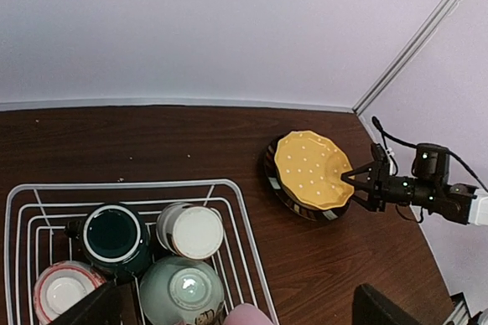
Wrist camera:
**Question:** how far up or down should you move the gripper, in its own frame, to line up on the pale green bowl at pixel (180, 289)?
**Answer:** Shift 18.3 cm down.

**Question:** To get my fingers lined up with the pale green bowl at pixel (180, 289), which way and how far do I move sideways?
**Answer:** I'd say 6.6 cm left.

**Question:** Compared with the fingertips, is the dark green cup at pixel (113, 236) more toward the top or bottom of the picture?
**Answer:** The dark green cup at pixel (113, 236) is nearer the top of the picture than the fingertips.

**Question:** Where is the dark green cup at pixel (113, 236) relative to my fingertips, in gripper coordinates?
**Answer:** Shift 14.0 cm left, 11.7 cm down and 16.7 cm forward.

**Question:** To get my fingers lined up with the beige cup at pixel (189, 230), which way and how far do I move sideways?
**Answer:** I'd say 5.5 cm left.

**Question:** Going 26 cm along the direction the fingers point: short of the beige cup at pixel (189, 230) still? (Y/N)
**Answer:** N.

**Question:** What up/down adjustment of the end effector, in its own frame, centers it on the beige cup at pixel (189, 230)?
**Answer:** In the gripper's frame, the vertical correction needed to align with the beige cup at pixel (189, 230) is 12.6 cm down.

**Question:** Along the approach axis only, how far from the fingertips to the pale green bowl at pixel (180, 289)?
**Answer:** The pale green bowl at pixel (180, 289): 15.2 cm.

